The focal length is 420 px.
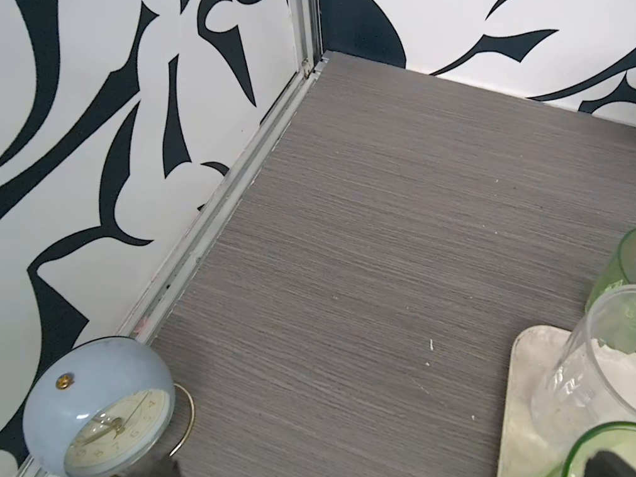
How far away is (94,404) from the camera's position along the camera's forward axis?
0.287 m

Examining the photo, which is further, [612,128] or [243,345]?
[612,128]

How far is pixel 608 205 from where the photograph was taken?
1.453 ft

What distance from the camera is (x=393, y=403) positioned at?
0.348 m

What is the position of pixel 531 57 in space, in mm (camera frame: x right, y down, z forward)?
(279, -220, 516)

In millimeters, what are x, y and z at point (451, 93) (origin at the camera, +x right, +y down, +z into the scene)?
(188, -188, 565)

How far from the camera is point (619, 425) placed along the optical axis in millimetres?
197

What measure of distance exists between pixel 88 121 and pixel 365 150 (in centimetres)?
28.4

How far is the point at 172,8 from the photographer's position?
16.25 inches

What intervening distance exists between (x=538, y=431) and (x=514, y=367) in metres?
0.052

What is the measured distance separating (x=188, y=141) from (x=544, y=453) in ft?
1.437

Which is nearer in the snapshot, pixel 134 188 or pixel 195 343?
pixel 195 343

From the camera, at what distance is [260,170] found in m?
0.507

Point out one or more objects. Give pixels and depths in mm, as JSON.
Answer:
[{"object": "blue clock", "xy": [99, 409], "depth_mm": 288}]

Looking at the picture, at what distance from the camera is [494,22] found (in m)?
0.509

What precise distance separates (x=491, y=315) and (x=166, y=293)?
12.63 inches

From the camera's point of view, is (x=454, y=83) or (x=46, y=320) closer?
(x=46, y=320)

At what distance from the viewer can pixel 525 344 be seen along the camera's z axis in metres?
0.359
